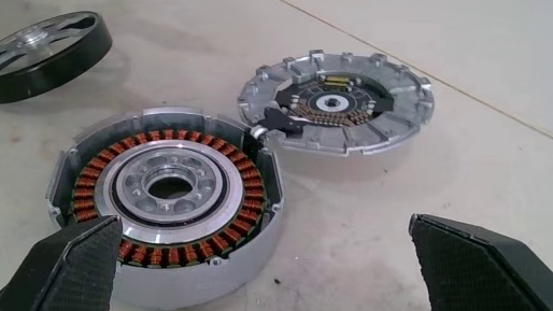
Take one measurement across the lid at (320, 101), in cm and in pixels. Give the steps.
True size ≈ 8.7 cm
Opposite edges: (240, 96), (432, 110)
Size in the image = √((432 − 240)² + (110 − 96)²) = 193 px
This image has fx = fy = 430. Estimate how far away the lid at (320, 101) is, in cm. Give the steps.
Distance from the camera = focal length × true size / size in the image = 430 × 8.7 / 193 = 19.4 cm
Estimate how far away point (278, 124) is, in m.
0.183
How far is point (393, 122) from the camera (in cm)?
18.4
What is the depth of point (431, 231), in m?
0.092
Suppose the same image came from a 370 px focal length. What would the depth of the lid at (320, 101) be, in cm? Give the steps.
Distance from the camera = focal length × true size / size in the image = 370 × 8.7 / 193 = 16.7 cm
